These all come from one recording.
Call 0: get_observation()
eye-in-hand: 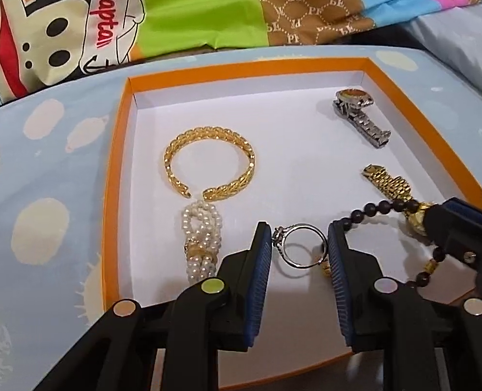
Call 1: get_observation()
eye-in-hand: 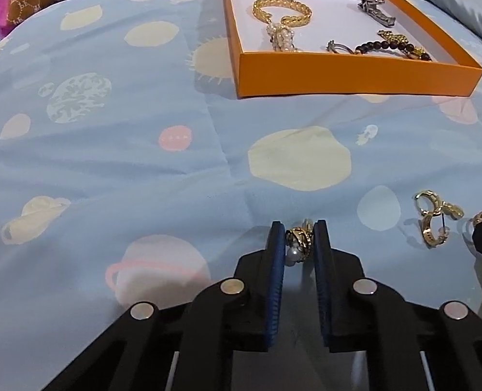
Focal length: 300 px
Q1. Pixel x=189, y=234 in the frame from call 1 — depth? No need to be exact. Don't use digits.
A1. Thirteen centimetres

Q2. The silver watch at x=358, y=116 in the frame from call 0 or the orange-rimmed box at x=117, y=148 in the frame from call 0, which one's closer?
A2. The orange-rimmed box

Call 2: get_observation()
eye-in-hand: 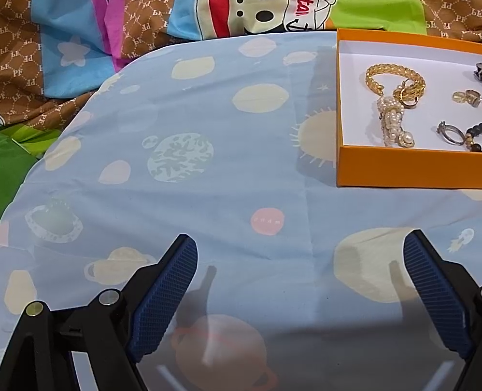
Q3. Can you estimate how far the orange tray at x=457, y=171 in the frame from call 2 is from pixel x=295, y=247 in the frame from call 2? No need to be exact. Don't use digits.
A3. Eleven centimetres

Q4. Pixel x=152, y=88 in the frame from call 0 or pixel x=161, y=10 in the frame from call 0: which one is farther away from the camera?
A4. Pixel x=161, y=10 in the frame from call 0

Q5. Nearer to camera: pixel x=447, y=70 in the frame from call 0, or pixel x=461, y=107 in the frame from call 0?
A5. Pixel x=461, y=107 in the frame from call 0

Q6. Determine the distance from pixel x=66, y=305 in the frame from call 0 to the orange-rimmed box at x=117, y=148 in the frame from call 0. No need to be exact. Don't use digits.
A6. Ten centimetres

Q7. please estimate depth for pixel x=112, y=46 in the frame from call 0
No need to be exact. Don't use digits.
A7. Twenty-seven centimetres

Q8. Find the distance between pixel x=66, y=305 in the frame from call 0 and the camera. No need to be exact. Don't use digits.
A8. Fourteen centimetres

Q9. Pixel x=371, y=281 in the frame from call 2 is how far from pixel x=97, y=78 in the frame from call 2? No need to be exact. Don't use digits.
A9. Fifty-two centimetres

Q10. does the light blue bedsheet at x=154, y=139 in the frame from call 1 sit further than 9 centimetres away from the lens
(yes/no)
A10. Yes

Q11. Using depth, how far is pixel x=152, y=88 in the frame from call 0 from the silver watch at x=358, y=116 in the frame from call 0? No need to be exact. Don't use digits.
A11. Sixteen centimetres

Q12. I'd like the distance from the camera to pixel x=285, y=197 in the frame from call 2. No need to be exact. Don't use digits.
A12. Eighteen centimetres

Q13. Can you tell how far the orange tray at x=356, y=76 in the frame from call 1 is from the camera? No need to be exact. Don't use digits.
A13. Seventeen centimetres

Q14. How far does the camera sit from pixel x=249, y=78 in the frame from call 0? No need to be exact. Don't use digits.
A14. Twenty-two centimetres

